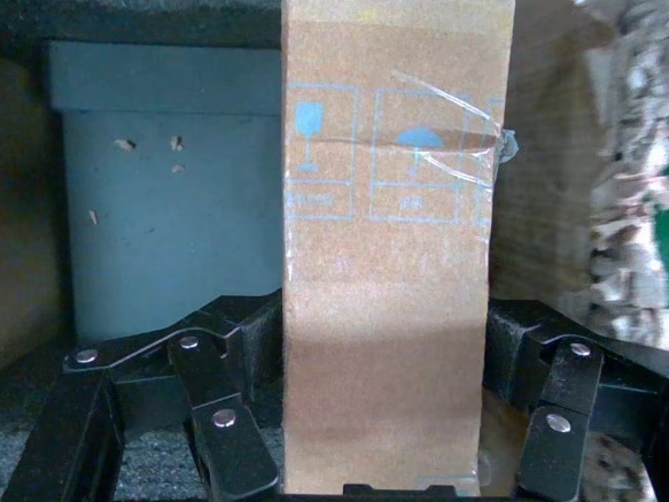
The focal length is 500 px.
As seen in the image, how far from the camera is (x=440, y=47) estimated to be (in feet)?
0.383

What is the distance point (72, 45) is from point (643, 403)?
0.347m

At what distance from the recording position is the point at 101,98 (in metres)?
0.322

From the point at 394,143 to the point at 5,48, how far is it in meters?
0.315

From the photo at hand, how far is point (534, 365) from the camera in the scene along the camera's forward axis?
0.380 feet

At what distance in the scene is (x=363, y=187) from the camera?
0.399ft

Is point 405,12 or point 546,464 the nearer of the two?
point 546,464

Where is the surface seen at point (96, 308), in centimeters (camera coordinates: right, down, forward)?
(-16.9, 4.1, 35.8)

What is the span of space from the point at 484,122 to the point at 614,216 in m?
0.039

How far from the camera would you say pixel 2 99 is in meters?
0.340

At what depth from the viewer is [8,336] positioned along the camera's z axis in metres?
0.353

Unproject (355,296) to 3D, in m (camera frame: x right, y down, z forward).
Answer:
(0.005, 0.012, 0.125)

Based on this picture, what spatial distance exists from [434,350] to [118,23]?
0.825ft

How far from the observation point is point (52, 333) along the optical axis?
0.406 metres

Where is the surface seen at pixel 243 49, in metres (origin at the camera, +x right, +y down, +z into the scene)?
(-0.057, -0.127, 0.319)

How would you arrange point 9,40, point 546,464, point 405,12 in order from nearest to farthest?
1. point 546,464
2. point 405,12
3. point 9,40

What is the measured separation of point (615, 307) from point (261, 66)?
268 mm

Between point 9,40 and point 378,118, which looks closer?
point 378,118

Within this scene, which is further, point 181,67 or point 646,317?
point 181,67

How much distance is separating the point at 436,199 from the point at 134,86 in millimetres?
268

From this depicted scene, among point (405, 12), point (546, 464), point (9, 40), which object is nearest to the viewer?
point (546, 464)

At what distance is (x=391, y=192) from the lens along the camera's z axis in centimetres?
12.2

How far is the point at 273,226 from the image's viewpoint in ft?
1.164
